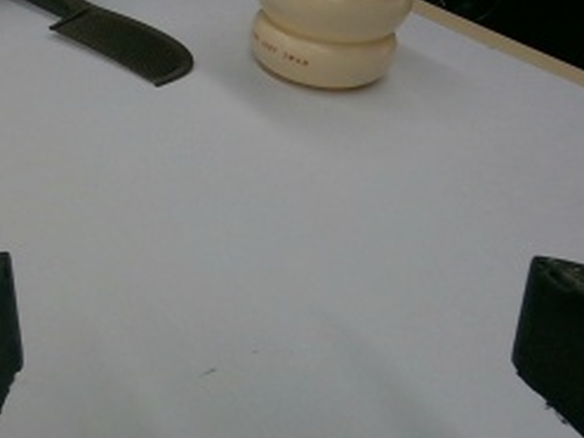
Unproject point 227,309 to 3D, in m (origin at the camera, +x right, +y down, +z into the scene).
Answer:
(-0.026, 0.036, 0.199)

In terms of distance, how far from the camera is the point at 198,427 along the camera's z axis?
0.160 meters

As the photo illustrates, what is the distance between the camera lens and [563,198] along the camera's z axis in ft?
0.977

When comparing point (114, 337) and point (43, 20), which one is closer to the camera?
point (114, 337)

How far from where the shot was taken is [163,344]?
18.0 cm

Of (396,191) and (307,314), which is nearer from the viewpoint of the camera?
(307,314)

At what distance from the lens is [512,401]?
0.192 meters

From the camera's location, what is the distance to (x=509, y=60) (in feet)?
1.443

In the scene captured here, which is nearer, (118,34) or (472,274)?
(472,274)

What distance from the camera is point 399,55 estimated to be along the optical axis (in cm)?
41.6

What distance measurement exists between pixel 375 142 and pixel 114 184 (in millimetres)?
154

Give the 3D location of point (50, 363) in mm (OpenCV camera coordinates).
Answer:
(-83, 50, 165)

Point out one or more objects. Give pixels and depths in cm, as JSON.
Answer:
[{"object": "pot", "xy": [333, 22], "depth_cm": 31.6}, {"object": "comb", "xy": [114, 31], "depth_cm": 35.6}]

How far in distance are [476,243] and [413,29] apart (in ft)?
0.891

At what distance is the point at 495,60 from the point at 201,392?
37.5 centimetres

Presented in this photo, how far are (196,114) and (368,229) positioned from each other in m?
0.126

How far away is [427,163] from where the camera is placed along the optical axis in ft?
0.994

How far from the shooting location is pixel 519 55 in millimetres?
512
